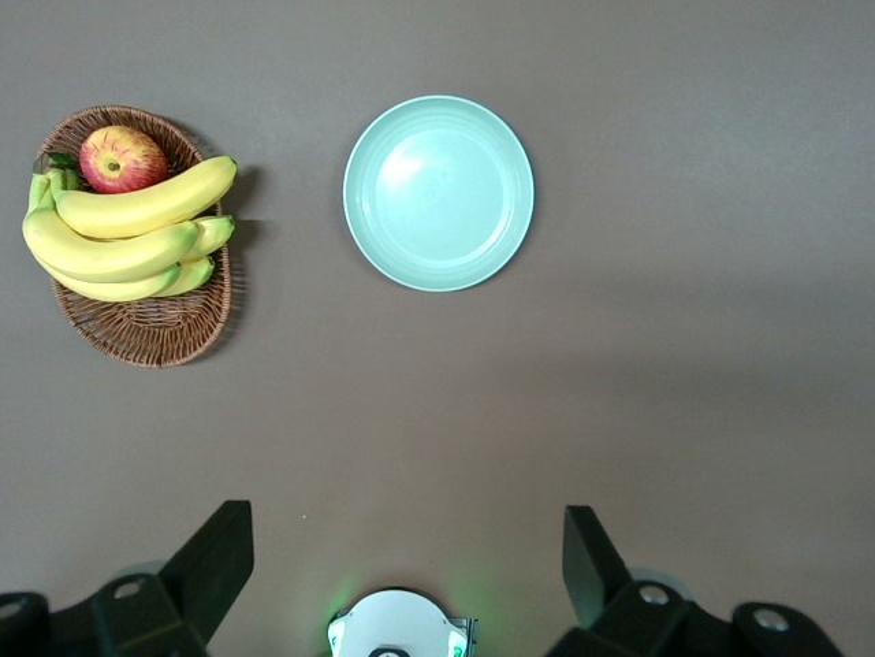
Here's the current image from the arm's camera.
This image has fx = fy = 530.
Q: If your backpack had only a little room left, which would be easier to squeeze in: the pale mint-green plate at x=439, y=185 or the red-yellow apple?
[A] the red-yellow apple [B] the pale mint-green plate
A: [A]
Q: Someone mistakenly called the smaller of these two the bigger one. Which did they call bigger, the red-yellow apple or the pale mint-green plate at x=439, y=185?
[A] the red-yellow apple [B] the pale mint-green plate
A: [A]
